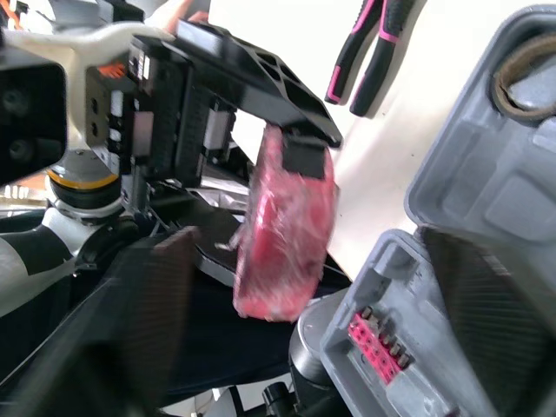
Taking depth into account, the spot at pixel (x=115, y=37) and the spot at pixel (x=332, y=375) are 25 centimetres apart.
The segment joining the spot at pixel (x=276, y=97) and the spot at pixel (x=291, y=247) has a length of 4 centimetres.
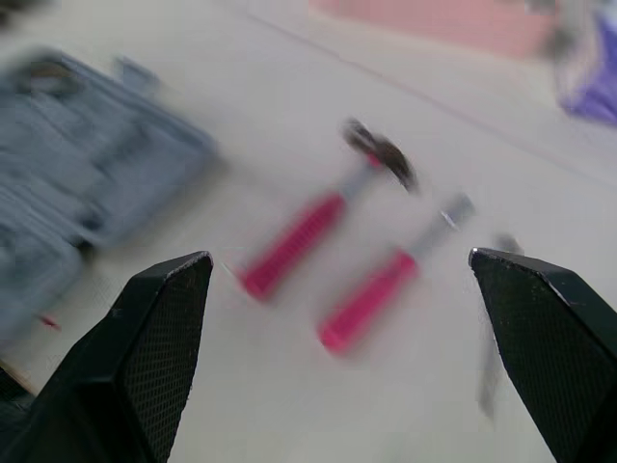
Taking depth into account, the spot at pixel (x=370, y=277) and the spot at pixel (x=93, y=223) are 19 centimetres apart.
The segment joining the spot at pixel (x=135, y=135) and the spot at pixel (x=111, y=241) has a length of 11 centimetres.
